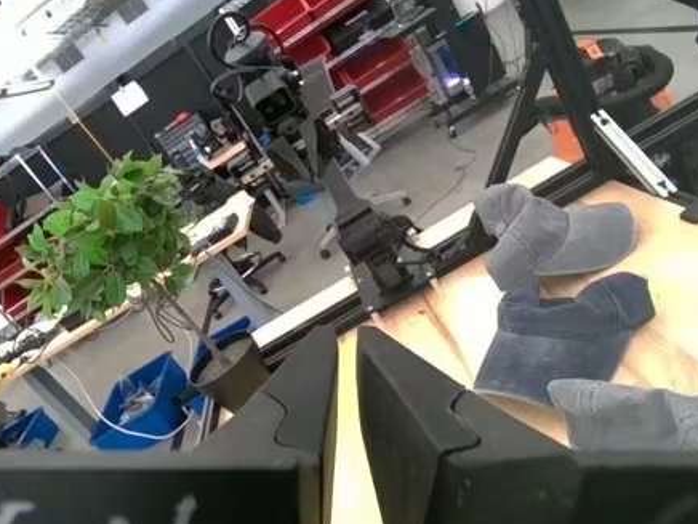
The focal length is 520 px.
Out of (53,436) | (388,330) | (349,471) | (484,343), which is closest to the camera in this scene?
(349,471)

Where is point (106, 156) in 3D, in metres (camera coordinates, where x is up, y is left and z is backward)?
(1.106, 2.539, -5.199)

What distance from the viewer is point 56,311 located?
24.66 inches

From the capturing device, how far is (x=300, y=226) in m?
4.477

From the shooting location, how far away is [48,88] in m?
4.927

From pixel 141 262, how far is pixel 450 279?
471mm

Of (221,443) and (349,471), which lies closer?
(221,443)

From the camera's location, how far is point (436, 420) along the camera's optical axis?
0.223 ft

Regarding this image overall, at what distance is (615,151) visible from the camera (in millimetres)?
783

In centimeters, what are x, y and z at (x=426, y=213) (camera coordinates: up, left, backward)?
(30.3, -48.0, -334.3)

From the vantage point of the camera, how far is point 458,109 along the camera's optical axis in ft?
14.267

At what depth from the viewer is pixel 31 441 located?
317.1 centimetres

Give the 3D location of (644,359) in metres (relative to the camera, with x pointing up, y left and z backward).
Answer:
(-0.095, -0.286, -0.530)

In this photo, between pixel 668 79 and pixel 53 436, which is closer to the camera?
pixel 668 79

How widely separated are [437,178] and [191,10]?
3201mm

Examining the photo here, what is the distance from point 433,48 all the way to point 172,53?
2686 mm

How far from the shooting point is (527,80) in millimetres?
786

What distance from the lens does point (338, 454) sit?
634mm

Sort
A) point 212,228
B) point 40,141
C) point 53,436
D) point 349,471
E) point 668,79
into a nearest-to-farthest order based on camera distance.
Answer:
1. point 349,471
2. point 668,79
3. point 212,228
4. point 53,436
5. point 40,141

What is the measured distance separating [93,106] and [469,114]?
3.671m

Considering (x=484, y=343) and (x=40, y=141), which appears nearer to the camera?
(x=484, y=343)

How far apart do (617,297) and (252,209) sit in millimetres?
2082

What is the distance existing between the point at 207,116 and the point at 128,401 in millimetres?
3293
